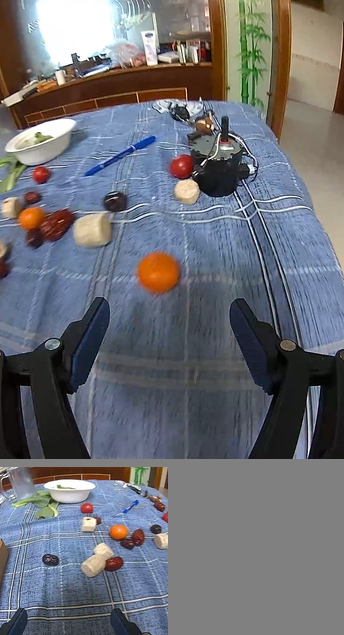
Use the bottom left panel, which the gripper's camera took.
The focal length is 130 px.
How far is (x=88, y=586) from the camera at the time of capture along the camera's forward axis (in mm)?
182

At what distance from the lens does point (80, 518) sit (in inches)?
11.64

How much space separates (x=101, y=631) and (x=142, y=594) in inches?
3.31

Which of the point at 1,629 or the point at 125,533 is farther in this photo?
the point at 125,533

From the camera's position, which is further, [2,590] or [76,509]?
[76,509]

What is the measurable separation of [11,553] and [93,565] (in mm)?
169

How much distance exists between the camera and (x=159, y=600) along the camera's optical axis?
16.3 cm

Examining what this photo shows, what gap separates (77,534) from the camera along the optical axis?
265 mm

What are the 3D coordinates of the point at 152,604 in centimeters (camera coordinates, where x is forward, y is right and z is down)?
(15.9, 10.5, 7.3)

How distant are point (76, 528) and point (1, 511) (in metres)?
0.31

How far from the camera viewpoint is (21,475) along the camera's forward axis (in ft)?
1.09

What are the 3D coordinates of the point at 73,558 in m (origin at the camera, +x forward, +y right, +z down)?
(0.216, -0.018, 0.013)

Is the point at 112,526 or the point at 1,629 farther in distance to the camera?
the point at 112,526

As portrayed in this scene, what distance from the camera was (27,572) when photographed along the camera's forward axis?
0.652 feet

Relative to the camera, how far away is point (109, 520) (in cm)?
30.3

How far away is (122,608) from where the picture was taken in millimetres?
158

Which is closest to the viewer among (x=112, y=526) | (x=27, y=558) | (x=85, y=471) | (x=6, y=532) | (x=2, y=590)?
(x=2, y=590)

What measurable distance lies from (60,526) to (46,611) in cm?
19.3

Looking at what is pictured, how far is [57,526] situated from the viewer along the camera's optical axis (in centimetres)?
28.5

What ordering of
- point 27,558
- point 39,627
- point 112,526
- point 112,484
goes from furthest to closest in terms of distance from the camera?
point 112,484, point 112,526, point 27,558, point 39,627

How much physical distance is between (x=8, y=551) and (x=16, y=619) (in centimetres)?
19.8

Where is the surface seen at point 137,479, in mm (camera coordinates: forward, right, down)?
(922, 467, -632)

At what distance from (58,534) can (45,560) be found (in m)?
0.08
